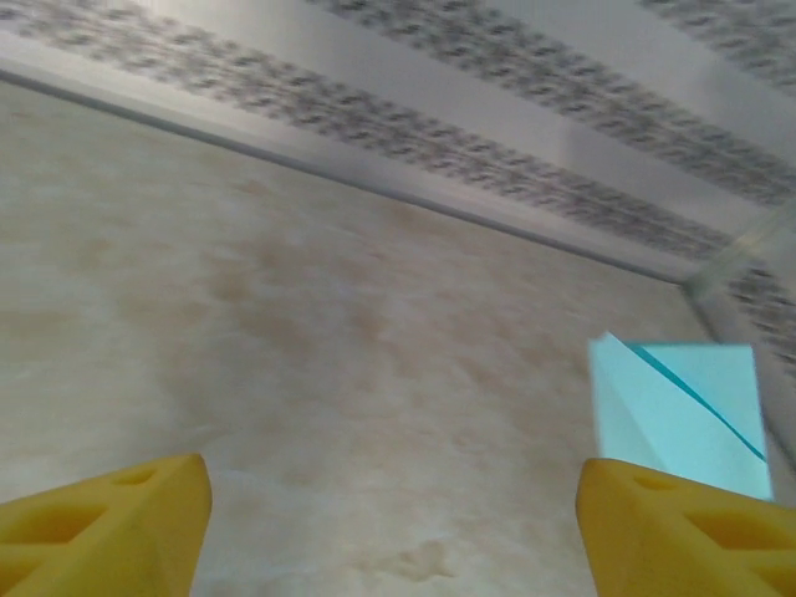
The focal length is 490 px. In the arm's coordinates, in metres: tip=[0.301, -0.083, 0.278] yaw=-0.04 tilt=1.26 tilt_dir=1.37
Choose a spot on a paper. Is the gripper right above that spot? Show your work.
Paper: at (675, 404)
Where the gripper would land: below the picture
Error right in the picture ≈ 0.197 m
Error up in the picture ≈ 0.105 m
Picture right, in the arm's axes = (cos(yaw), sin(yaw)) = (cos(-0.04), sin(-0.04)) = (0.999, -0.040)
Picture up, in the arm's axes = (-sin(yaw), cos(yaw)) = (0.040, 0.999)
Move = error right × picture right + error up × picture up = 0.197 × (0.999, -0.040) + 0.105 × (0.040, 0.999) = (0.201, 0.097) m
Target = tip + move = (0.301, -0.083) + (0.201, 0.097) = (0.502, 0.014) m
Length of the move = √(0.201² + 0.097²) = 0.223 m
Lined up (within 0.02 m)? 0.223 ≥ 0.02, so no
